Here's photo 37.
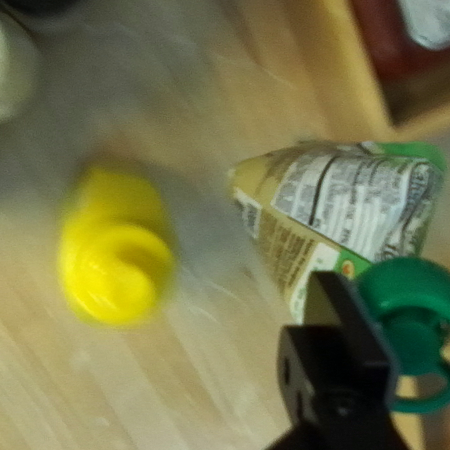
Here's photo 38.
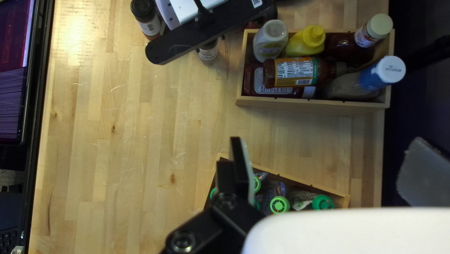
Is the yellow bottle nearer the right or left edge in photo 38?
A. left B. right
B
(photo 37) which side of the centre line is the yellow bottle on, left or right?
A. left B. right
A
